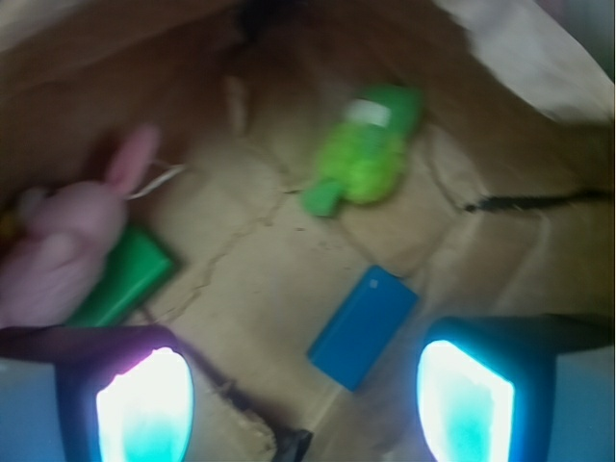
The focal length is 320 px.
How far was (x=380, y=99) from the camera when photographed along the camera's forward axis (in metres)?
0.150

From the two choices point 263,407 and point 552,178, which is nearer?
point 552,178

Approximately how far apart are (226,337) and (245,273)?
0.119 feet

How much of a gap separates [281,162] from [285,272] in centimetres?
6.2

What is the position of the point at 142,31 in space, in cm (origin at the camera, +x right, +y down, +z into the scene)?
(-5.4, -7.3, 10.8)

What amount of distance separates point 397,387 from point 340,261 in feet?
0.241

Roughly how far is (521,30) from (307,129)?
0.112 metres

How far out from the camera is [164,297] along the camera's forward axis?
0.171 m

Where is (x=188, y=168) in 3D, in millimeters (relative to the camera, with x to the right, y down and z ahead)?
(-58, -37, 175)

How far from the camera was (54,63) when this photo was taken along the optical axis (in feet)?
0.332

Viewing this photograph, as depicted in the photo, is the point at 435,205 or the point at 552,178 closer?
the point at 552,178

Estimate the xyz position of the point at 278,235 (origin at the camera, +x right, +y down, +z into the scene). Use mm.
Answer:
(-8, 0, 180)

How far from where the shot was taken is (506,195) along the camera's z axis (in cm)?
15.0

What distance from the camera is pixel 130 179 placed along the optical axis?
0.138 meters

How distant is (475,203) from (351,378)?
0.114 metres

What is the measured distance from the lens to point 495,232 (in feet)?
0.505

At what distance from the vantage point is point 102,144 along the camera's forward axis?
15.1cm

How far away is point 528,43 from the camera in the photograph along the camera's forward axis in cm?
8.0

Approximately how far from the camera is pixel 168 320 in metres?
0.170

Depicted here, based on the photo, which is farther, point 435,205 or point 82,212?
point 435,205

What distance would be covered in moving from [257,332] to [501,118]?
0.513ft
